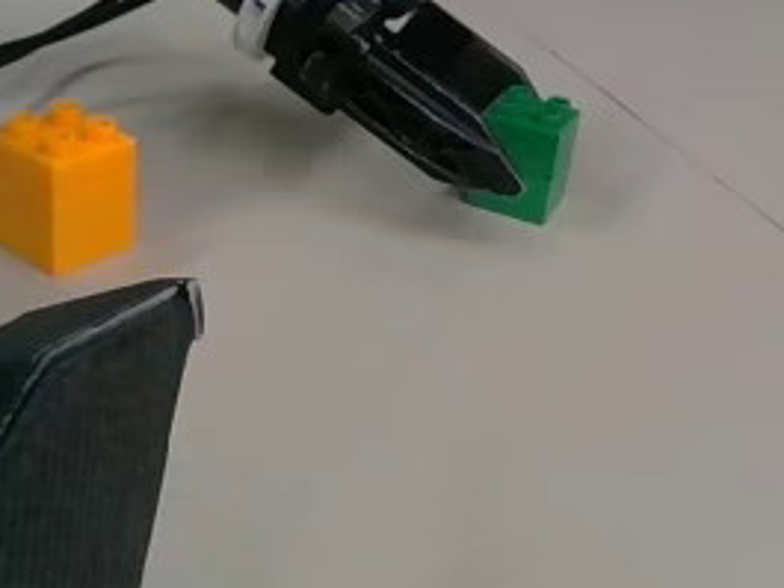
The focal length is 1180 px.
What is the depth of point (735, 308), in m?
0.40
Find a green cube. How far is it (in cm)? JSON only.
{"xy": [536, 128], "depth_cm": 41.5}
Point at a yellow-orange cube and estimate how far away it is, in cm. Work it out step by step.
Location: (63, 166)
Edges: (60, 101), (60, 273)
Size in pixels = 273 − 101 = 172 px
Actual size ≈ 5.0 cm
Depth = focal length × actual size ÷ size in pixels = 1180 × 5.0 ÷ 172 = 34.3 cm
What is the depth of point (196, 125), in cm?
44.3
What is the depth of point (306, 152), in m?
0.44
